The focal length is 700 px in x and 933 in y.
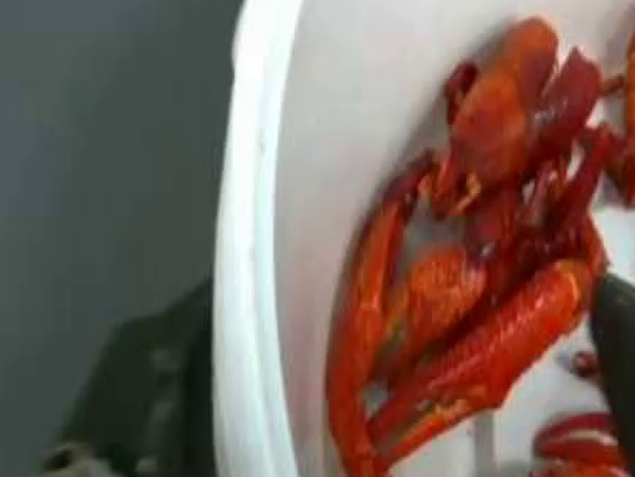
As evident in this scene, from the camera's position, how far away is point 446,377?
0.544 feet

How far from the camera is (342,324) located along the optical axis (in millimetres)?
171

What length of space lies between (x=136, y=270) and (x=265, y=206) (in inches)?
4.08

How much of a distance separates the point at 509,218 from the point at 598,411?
1.73 inches

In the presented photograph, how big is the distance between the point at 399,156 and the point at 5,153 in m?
0.11

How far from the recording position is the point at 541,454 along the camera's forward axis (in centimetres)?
17.0

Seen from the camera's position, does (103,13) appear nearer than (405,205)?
No

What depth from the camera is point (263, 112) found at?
97 millimetres

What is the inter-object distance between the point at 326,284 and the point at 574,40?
92 mm

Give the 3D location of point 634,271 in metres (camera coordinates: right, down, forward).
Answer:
(0.089, 0.007, 0.190)

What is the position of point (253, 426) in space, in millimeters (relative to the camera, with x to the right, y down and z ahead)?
(-8, 17, 83)

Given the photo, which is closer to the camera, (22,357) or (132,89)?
(22,357)

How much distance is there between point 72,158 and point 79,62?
0.02m

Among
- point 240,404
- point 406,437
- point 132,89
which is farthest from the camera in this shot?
point 132,89

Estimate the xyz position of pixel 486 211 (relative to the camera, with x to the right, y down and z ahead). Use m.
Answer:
(0.043, -0.005, 0.177)

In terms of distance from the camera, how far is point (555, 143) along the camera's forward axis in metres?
0.18

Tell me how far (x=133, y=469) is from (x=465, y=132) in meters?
0.12

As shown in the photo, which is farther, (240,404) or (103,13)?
(103,13)

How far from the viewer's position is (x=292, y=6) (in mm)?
105

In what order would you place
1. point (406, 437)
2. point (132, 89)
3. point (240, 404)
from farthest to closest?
point (132, 89) → point (406, 437) → point (240, 404)

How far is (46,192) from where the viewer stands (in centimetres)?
19.3

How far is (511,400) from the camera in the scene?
0.17 metres

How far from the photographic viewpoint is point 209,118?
0.21 metres
